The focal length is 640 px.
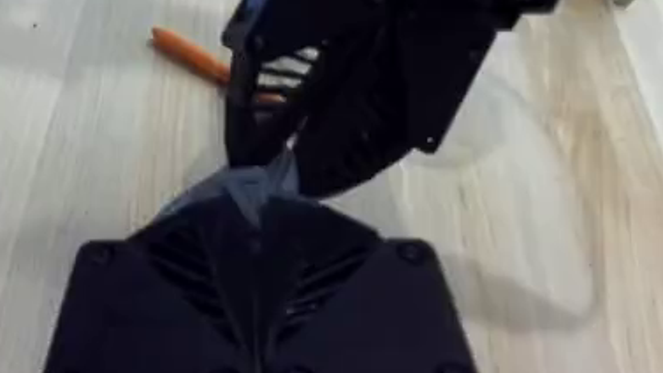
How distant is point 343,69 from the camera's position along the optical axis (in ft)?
0.769

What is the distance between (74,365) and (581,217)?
368 millimetres

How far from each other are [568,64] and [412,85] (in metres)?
0.310

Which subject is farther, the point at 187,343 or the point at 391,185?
the point at 391,185

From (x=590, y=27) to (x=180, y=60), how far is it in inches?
13.64

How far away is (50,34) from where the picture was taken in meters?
0.334

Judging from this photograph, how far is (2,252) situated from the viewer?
0.884ft

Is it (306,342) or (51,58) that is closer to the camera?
(306,342)

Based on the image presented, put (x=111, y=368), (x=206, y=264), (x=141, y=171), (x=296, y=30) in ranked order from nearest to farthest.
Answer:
(x=111, y=368) → (x=206, y=264) → (x=296, y=30) → (x=141, y=171)

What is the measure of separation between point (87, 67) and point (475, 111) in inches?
9.75

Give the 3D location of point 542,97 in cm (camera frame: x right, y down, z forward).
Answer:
(14.5, -6.3, 46.9)

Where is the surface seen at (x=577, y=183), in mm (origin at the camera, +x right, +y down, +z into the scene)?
(156, -2, 437)

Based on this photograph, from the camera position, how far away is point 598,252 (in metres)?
0.413

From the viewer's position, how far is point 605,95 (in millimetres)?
498

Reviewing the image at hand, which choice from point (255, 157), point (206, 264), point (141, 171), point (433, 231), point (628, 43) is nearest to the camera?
point (206, 264)

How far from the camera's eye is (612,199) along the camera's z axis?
0.443m

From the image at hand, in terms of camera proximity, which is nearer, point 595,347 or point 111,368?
point 111,368

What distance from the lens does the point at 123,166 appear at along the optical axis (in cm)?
31.4

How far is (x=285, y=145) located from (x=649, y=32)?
445 mm

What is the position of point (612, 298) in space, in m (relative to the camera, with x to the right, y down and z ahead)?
(0.161, 0.064, 0.399)

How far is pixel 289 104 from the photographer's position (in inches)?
9.36

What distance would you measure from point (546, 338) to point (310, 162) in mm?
194

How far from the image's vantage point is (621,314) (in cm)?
39.5
